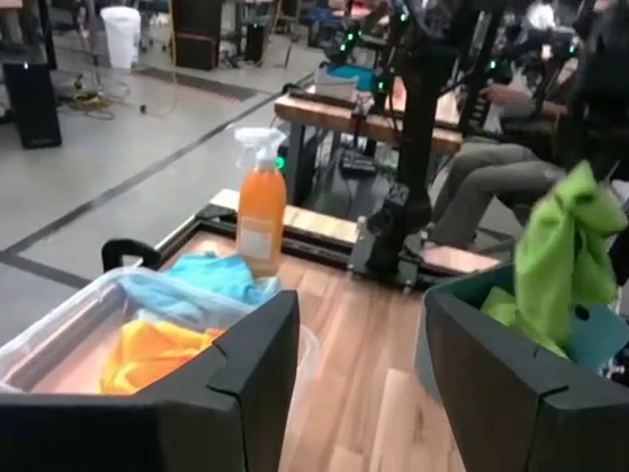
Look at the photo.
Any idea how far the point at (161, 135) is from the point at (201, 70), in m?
Somewhere around 2.11 m.

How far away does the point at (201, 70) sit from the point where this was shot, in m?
Estimated at 5.30 m.

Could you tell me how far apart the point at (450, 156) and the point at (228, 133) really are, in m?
I get 2.50 m.

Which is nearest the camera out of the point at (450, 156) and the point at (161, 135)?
the point at (450, 156)

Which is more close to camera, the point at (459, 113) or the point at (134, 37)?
I'd say the point at (459, 113).

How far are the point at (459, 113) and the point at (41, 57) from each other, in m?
Roughly 2.91 m in a straight line.

